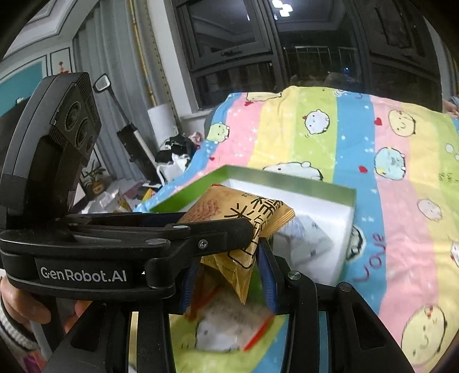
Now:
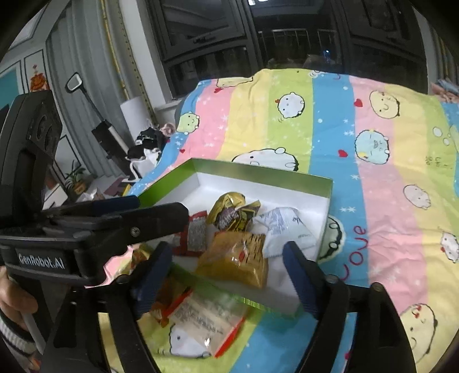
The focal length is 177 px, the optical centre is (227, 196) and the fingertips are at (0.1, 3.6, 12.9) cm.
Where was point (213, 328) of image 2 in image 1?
[244, 323]
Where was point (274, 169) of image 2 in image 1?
[304, 179]
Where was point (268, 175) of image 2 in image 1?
[299, 184]
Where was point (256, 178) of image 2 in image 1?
[286, 187]
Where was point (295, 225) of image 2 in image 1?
[315, 231]
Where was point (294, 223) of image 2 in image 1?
[313, 230]
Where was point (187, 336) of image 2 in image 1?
[216, 330]
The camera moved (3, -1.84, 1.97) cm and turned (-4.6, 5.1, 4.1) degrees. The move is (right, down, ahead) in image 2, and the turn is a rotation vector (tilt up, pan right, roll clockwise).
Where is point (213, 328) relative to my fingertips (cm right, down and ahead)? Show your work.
Same point in image 1: (244, 323)
Lens distortion: too large to triangulate
Depth by eye ≈ 15.8 cm
Right of the camera ≈ -1.6 cm
Down from the camera ≈ 14.9 cm
Offset = (right, down, depth) - fingertips = (-1.6, 14.9, 15.8) - (0.1, 3.6, 12.9) = (-1.7, 11.3, 2.9) cm
Between the fingers? no
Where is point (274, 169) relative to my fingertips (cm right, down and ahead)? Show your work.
Same point in image 1: (304, 179)
Lens distortion: too large to triangulate
Depth by eye ≈ 26.7 cm
Right of the camera = (x - centre x) · depth / focal length = (274 - 227) · 26.7 / 177 = 7.1 cm
Down from the camera = (y - centre y) · depth / focal length = (169 - 196) · 26.7 / 177 = -4.1 cm
Offset = (right, down, depth) - fingertips = (7.1, -4.1, 26.7) - (0.1, 3.6, 12.9) = (7.0, -7.7, 13.8) cm
Between the fingers? no
